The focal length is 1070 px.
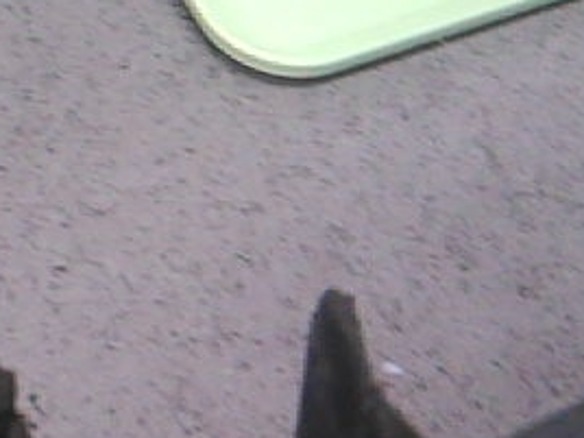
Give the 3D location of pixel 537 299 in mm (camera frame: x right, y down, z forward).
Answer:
(75, 25, 340)

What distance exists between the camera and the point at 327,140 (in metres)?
0.358

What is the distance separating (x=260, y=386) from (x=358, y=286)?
0.047m

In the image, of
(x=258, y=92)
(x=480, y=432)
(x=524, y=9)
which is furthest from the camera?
(x=524, y=9)

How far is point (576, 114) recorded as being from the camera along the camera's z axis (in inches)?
15.19

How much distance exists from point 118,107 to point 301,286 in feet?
0.283

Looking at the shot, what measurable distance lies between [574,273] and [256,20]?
0.136m

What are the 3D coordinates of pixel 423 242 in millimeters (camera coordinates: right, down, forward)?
(41, 8, 343)

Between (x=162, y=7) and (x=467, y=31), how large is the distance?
0.367 ft

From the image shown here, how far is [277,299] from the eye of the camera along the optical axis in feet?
1.054

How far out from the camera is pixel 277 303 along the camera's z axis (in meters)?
0.320

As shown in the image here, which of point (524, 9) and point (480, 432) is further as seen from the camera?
point (524, 9)

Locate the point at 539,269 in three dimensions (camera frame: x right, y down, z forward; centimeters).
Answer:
(7.7, 1.6, 34.6)

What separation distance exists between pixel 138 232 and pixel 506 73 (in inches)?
5.93

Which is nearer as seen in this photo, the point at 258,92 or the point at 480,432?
the point at 480,432

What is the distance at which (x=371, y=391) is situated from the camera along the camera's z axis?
0.112 m

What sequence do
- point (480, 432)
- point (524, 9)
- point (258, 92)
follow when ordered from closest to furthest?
point (480, 432)
point (258, 92)
point (524, 9)

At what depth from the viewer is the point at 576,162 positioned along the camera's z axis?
37.3cm

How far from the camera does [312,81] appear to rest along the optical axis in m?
0.371

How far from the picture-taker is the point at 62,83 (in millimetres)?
349

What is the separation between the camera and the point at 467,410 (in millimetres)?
314

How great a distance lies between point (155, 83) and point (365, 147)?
0.073 meters
